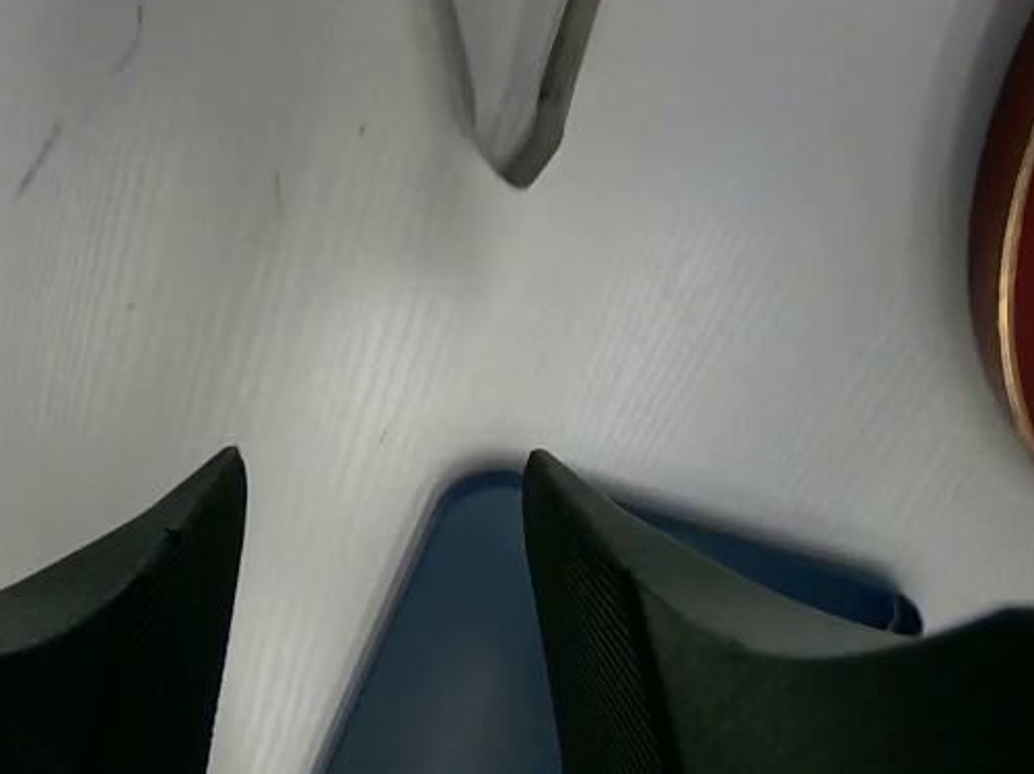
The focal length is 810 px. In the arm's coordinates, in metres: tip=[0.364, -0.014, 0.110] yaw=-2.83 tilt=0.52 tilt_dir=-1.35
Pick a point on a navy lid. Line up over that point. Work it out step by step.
Navy lid: pixel (524, 740)
Going straight down, the gripper lands at: (369, 319)
Error right in the image ≈ 0.057 m
Error up in the image ≈ -0.172 m
Image right, in the arm's axes = (cos(yaw), sin(yaw)) = (cos(-2.83), sin(-2.83)) = (-0.952, -0.307)
Image up, in the arm's axes = (-sin(yaw), cos(yaw)) = (0.307, -0.952)
Move = error right × image right + error up × image up = 0.057 × (-0.952, -0.307) + (-0.172) × (0.307, -0.952) = (-0.107, 0.146) m
New position = tip + move = (0.364, -0.014) + (-0.107, 0.146) = (0.257, 0.132) m
Distance to move = √((-0.107)² + 0.146²) = 0.181 m
Lined up before the move (within 0.02 m)? 0.181 ≥ 0.02, so no
